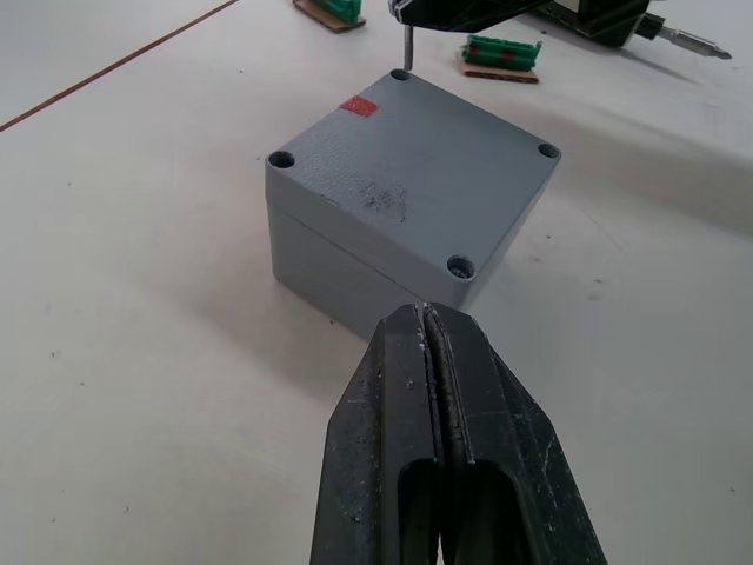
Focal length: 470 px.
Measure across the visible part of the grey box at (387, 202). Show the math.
Actual size ≈ 9.3 cm
Opposite edges: (322, 309), (453, 95)
Apparent size = √((453 - 322)² + (309 - 95)²) = 251 px
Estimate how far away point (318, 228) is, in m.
0.144
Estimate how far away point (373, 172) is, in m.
0.143
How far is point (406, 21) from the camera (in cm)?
16.6
